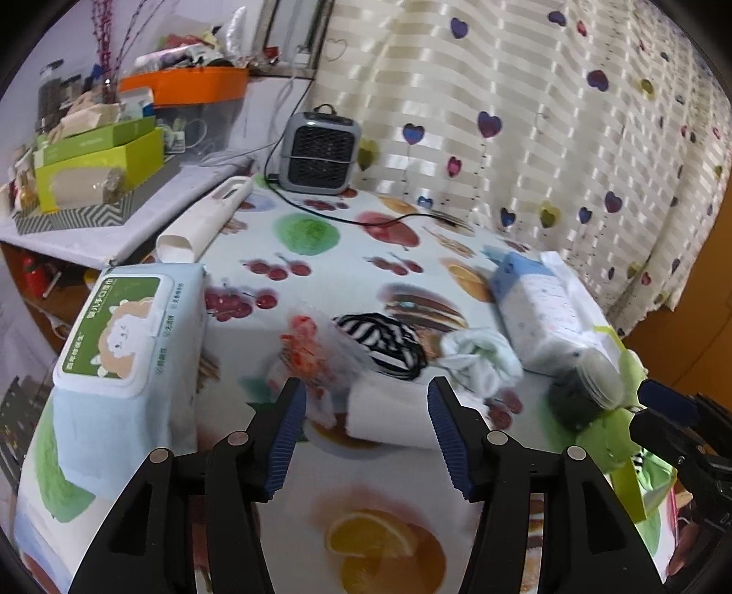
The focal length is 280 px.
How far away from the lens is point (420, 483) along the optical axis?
15.9 cm

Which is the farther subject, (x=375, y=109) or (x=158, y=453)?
(x=375, y=109)

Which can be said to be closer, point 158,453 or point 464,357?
point 158,453

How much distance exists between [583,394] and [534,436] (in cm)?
6.1

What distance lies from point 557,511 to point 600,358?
9.81 inches

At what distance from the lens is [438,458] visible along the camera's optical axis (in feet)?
0.571

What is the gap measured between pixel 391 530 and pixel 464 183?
2.170ft

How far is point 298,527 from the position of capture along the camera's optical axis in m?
0.123

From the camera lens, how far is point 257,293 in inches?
9.59

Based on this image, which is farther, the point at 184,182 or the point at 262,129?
the point at 262,129

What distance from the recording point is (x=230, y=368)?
0.606 ft

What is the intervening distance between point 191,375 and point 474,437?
5.90 inches

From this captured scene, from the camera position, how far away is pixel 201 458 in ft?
0.222

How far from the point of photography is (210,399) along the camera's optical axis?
0.164 metres

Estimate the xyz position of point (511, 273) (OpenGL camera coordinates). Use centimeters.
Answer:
(17.2, 4.3, -29.8)

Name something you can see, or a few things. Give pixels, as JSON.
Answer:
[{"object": "green boxes", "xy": [98, 156]}]

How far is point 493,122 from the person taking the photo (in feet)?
1.615

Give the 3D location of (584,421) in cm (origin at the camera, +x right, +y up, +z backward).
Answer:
(21.4, -10.9, -19.7)
